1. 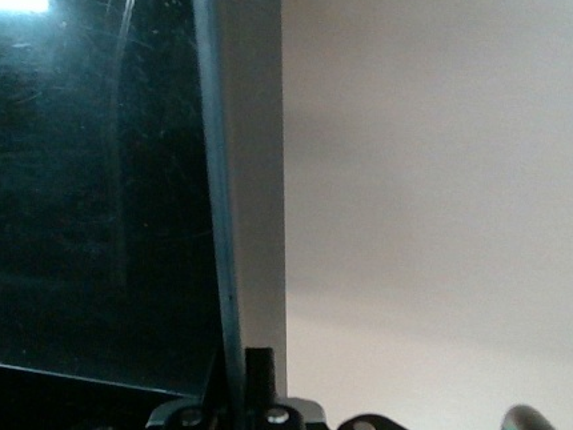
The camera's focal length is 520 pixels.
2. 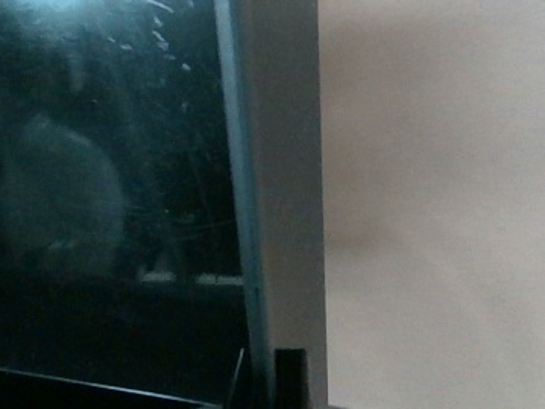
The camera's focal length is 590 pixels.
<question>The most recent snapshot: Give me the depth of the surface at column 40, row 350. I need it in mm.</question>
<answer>294</answer>
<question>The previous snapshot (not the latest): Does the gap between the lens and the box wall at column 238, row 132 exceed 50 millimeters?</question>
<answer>Yes</answer>
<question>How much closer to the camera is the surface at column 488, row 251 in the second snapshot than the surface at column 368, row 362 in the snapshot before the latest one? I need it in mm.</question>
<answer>159</answer>
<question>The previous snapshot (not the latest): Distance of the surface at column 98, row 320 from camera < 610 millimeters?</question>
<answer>Yes</answer>
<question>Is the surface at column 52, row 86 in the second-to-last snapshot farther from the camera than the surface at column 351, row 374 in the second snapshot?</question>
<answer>No</answer>
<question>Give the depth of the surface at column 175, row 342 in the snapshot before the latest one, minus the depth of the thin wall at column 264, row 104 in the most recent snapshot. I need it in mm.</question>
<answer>134</answer>
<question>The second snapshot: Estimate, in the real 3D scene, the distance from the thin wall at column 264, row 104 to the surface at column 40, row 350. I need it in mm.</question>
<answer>221</answer>
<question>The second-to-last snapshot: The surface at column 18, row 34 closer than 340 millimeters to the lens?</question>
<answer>Yes</answer>
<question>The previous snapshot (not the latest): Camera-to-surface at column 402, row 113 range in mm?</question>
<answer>307</answer>
